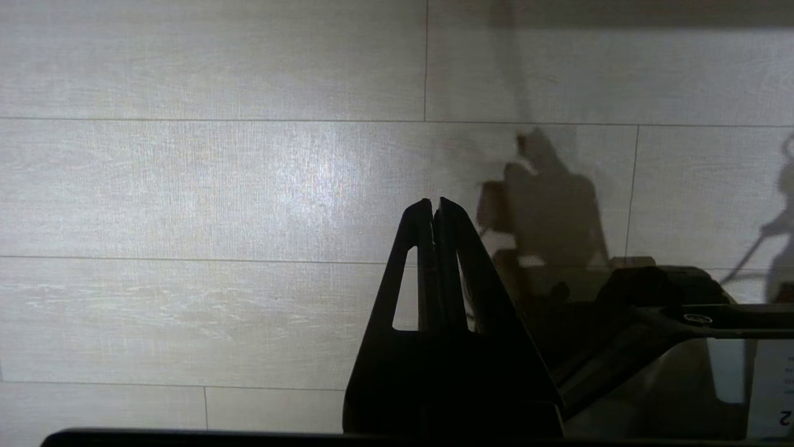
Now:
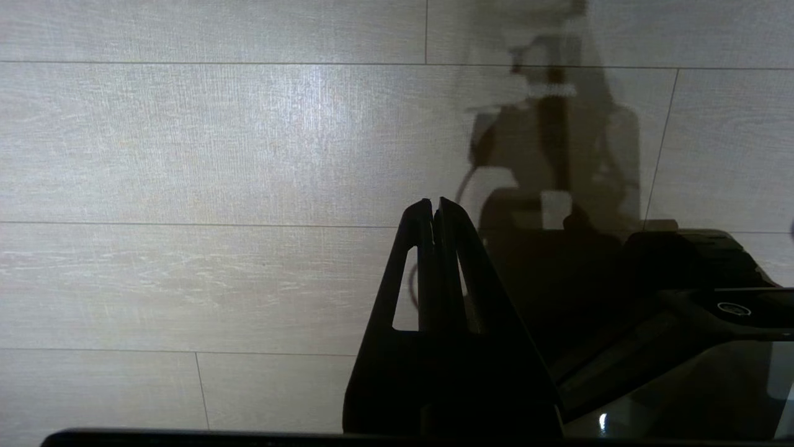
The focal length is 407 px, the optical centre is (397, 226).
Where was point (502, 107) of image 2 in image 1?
[491, 156]
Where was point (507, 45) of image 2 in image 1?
[494, 105]
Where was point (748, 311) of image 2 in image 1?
[709, 320]
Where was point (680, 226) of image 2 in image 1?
[657, 262]
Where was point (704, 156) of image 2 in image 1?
[671, 199]
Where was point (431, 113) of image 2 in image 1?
[429, 162]
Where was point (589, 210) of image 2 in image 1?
[579, 248]
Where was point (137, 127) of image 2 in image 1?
[174, 173]
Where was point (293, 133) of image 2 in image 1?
[310, 179]
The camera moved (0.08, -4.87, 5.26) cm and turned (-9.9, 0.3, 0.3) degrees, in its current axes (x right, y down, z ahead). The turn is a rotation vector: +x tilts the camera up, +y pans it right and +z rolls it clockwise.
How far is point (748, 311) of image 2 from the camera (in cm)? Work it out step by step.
In image 1: (709, 320)
Lens distortion: small
Corrected for the turn = (709, 320) rotated by (9.9, -0.3, -0.3) degrees = (699, 246)
Disparity in y = 246 − 311 = -65 px
Pixels from centre = 246 − 226 = 20 px
Depth = (focal length × move down − pixels from centre × move ahead) / disparity = (407 × (-4.87) − 20 × 5.26) / (-65) = (-1982.09 − 105.2) / (-65) = -2087.29 / (-65) = 32.1 cm
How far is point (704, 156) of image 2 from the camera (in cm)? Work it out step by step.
In image 1: (671, 199)
Lens distortion: small
Corrected for the turn = (671, 199) rotated by (9.9, -0.3, -0.3) degrees = (675, 126)
Disparity in y = 126 − 156 = -30 px
Pixels from centre = 126 − 226 = -100 px
Depth = (focal length × move down − pixels from centre × move ahead) / disparity = (407 × (-4.87) − (-100) × 5.26) / (-30) = (-1982.09 − (-526)) / (-30) = -1456.09 / (-30) = 48.5 cm
